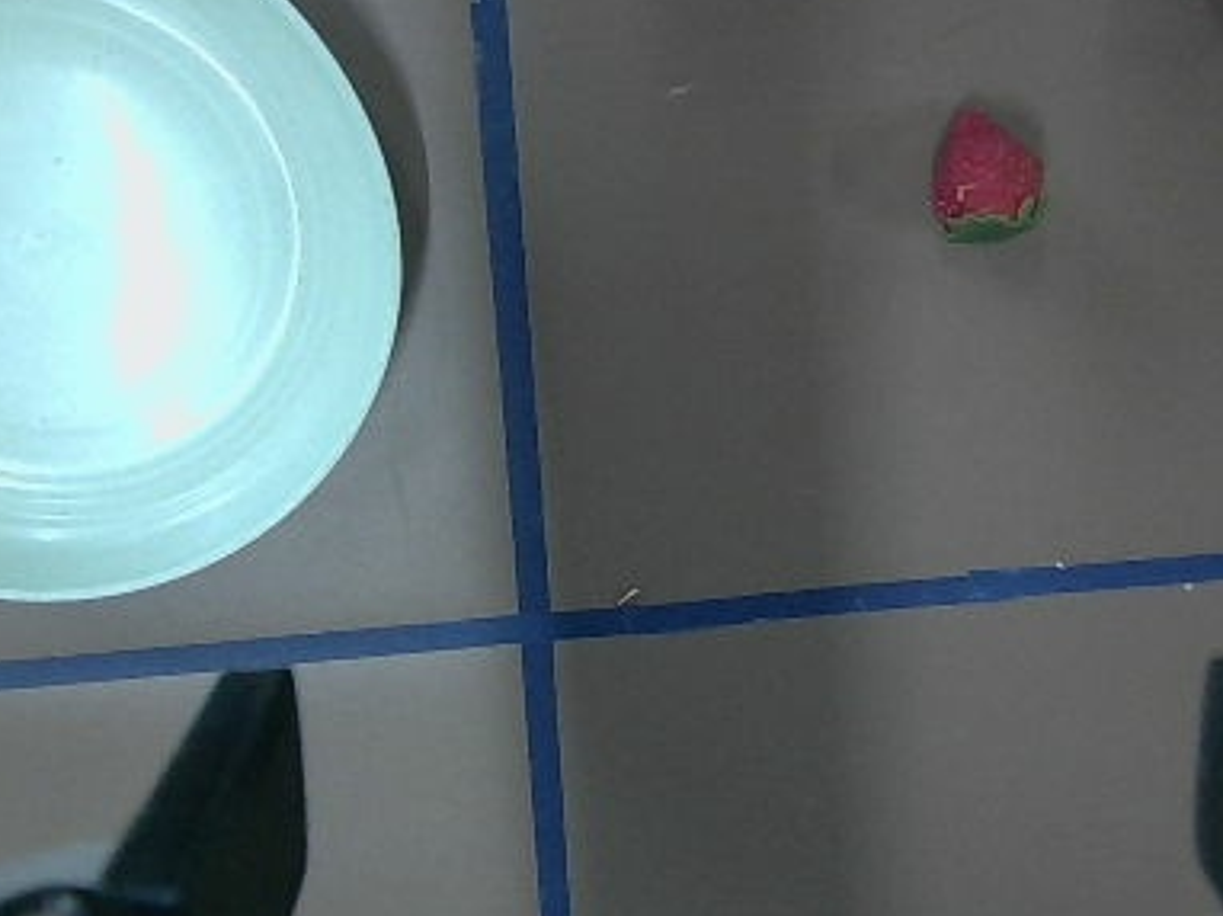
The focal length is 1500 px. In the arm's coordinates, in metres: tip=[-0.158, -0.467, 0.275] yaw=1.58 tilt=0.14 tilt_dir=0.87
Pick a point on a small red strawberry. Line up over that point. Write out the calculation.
Small red strawberry: at (987, 174)
Spot straight below the gripper: (600, 186)
Error right in the picture ~ 0.104 m
Error up in the picture ~ 0.005 m
Picture right, in the arm's axes = (cos(yaw), sin(yaw)) = (cos(1.58), sin(1.58)) = (-0.009, 1.000)
Picture up, in the arm's axes = (-sin(yaw), cos(yaw)) = (-1.000, -0.009)
Move = error right * picture right + error up * picture up = 0.104 * (-0.009, 1.000) + 0.005 * (-1.000, -0.009) = (-0.006, 0.104) m
Target = tip + move = (-0.158, -0.467) + (-0.006, 0.104) = (-0.164, -0.363) m
Distance to move = sqrt((-0.006)**2 + 0.104**2) = 0.104 m
Lined up already (within 0.02 m)? 0.104 >= 0.02, so no
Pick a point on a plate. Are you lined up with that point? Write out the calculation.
Plate: at (8, 238)
Spot straight below the gripper: (600, 186)
Error right in the picture ~ -0.163 m
Error up in the picture ~ -0.007 m
Picture right, in the arm's axes = (cos(yaw), sin(yaw)) = (cos(1.58), sin(1.58)) = (-0.009, 1.000)
Picture up, in the arm's axes = (-sin(yaw), cos(yaw)) = (-1.000, -0.009)
Move = error right * picture right + error up * picture up = -0.163 * (-0.009, 1.000) + (-0.007) * (-1.000, -0.009) = (0.008, -0.163) m
Target = tip + move = (-0.158, -0.467) + (0.008, -0.163) = (-0.150, -0.630) m
Distance to move = sqrt(0.008**2 + (-0.163)**2) = 0.163 m
Lined up (within 0.02 m)? 0.163 >= 0.02, so no
